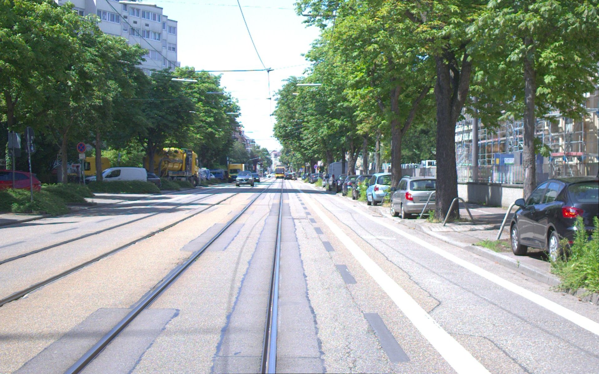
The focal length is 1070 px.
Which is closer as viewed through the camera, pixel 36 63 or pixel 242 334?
pixel 242 334

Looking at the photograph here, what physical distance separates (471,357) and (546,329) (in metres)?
2.16

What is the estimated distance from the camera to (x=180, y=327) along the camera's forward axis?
10302 mm

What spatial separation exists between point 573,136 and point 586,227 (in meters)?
42.3

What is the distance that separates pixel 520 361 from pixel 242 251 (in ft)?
38.2

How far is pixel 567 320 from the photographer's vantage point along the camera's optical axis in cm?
1139

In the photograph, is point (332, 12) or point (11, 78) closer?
point (11, 78)

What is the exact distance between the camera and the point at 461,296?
13.4 m

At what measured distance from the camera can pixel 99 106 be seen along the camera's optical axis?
58.2m

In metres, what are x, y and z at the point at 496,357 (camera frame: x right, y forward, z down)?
(1.65, 8.90, 1.44)

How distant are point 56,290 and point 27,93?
1491 inches

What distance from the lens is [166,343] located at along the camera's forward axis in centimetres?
931

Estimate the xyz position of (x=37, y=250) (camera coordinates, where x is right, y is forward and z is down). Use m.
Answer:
(-4.88, 20.05, 1.25)

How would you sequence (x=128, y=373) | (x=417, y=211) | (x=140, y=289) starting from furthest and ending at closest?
(x=417, y=211) → (x=140, y=289) → (x=128, y=373)

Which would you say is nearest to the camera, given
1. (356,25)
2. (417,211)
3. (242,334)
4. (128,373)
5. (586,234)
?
(128,373)

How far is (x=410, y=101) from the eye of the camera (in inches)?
1848

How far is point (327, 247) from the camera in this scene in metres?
21.1

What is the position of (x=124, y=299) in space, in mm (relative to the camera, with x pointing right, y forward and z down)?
(-1998, 12360, 1338)

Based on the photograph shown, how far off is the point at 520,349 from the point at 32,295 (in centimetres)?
621

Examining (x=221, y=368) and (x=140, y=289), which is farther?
(x=140, y=289)

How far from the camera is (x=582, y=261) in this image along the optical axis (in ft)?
48.5

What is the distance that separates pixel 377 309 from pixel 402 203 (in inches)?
1112

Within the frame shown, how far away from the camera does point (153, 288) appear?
13.7 meters
